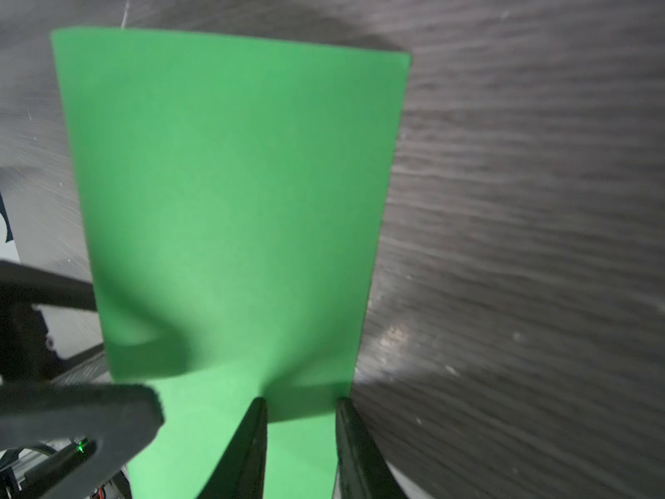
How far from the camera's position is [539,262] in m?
0.06

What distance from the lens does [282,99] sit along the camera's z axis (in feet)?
0.21

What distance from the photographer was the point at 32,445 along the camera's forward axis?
0.07 meters

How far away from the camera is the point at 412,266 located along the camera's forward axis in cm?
7.3

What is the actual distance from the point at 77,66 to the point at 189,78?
0.03 meters

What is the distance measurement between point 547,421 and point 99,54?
0.415ft

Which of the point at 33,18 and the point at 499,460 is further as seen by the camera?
the point at 33,18

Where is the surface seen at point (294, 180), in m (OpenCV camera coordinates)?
(-0.010, -0.016, 0.069)

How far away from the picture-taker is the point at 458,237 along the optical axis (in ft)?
0.22

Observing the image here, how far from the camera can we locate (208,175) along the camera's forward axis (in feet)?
0.22

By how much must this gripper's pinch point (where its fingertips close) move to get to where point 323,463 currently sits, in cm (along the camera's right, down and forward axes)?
(0.8, 2.3, 1.0)

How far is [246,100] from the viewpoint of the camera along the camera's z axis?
63 mm

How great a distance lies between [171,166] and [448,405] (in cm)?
9.2

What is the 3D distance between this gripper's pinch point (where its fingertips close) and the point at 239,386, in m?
0.02

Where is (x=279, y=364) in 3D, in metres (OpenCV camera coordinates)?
(-0.018, 0.037, 0.093)

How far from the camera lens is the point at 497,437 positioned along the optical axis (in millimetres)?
72

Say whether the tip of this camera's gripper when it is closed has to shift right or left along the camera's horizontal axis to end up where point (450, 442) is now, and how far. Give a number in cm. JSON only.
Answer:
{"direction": "right", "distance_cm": 4.3}

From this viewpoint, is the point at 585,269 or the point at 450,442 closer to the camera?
the point at 585,269

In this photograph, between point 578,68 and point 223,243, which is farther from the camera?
point 223,243

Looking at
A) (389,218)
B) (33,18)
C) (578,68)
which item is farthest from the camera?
(33,18)

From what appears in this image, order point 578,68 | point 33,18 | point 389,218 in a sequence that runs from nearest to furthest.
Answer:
1. point 578,68
2. point 389,218
3. point 33,18

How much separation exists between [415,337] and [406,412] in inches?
0.92

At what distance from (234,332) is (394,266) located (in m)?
0.06

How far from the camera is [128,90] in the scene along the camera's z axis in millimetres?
62

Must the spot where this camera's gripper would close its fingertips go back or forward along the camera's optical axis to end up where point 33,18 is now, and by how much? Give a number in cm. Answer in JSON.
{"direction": "forward", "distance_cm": 6.6}

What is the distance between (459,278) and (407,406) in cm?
4.0

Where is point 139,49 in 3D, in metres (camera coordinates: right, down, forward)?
(-0.044, -0.043, 0.059)
